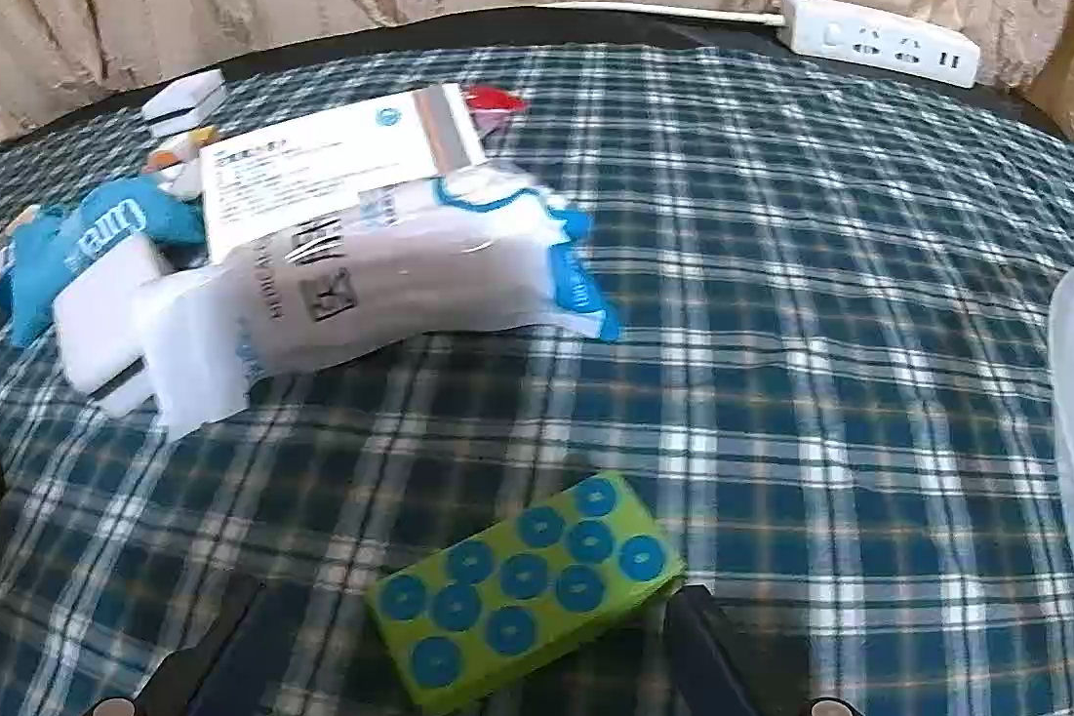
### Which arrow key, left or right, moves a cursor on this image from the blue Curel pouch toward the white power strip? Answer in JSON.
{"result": "right"}

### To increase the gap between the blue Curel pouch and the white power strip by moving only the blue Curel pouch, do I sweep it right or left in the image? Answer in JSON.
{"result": "left"}

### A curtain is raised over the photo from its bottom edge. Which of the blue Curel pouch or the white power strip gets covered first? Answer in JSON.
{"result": "the blue Curel pouch"}

